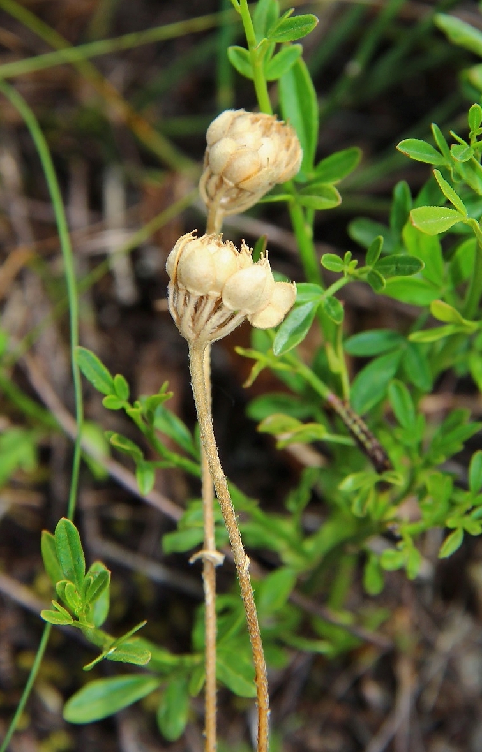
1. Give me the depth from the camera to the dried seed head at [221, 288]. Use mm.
117 mm
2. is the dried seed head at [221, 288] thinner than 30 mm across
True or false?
true
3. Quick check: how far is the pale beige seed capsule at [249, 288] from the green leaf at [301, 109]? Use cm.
4 cm
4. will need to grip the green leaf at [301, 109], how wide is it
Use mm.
5 mm
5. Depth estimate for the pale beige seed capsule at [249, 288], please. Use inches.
5 in
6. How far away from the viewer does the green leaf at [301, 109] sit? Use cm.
15 cm
